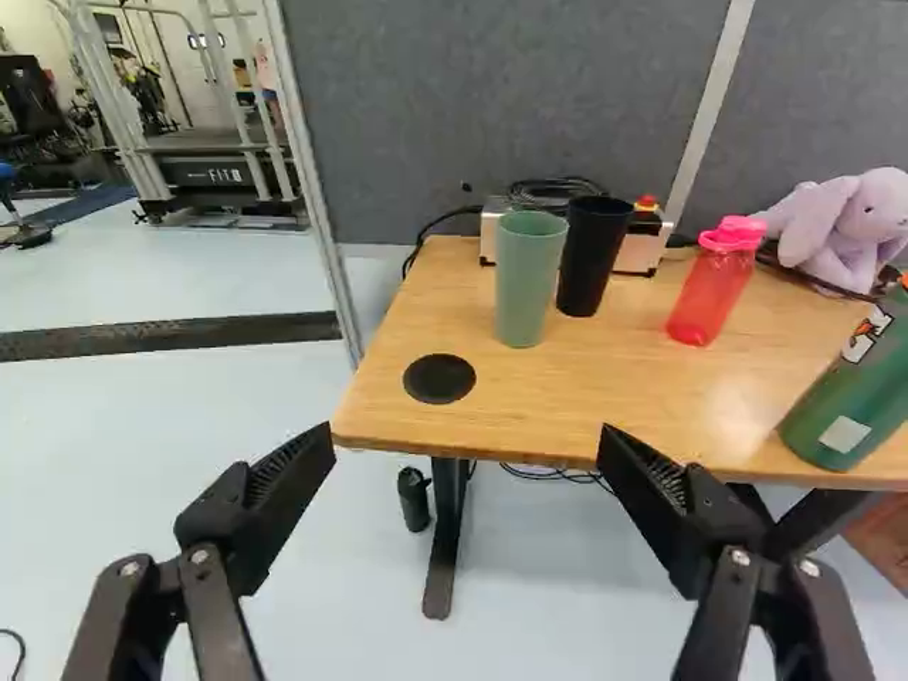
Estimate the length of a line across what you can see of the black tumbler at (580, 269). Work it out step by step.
Physical size ≈ 18.2 cm
Edges: (566, 312), (605, 195)
Size in pixels = √((605 − 566)² + (312 − 195)²) = 123 px
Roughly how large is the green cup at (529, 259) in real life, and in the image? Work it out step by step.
Physical size ≈ 18.1 cm
Edges: (523, 346), (533, 211)
Size in pixels = √((533 − 523)² + (346 − 211)²) = 135 px
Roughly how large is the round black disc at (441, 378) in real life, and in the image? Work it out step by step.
Physical size ≈ 9.5 cm
Edges: (403, 378), (475, 378)
Size in pixels = 475 − 403 = 72 px
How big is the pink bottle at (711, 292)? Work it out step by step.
Physical size ≈ 17.5 cm
Edges: (692, 344), (739, 216)
Size in pixels = √((739 − 692)² + (344 − 216)²) = 136 px
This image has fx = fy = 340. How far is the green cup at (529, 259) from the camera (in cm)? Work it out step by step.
Distance = focal length × physical size / size in pixels = 340 × 18.1 / 135 = 45.6 cm
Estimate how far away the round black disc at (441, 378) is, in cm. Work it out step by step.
Distance = focal length × physical size / size in pixels = 340 × 9.5 / 72 = 44.9 cm
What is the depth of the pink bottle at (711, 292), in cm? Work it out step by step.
Distance = focal length × physical size / size in pixels = 340 × 17.5 / 136 = 43.8 cm
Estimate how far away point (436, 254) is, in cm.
76.1
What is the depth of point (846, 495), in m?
0.683
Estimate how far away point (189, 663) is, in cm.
72.7
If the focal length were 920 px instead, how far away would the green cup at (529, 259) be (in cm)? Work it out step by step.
Distance = focal length × physical size / size in pixels = 920 × 18.1 / 135 = 123.3 cm
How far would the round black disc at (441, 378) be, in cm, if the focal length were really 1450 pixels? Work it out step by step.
Distance = focal length × physical size / size in pixels = 1450 × 9.5 / 72 = 191.3 cm
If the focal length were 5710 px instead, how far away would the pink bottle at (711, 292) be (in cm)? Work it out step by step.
Distance = focal length × physical size / size in pixels = 5710 × 17.5 / 136 = 734.7 cm
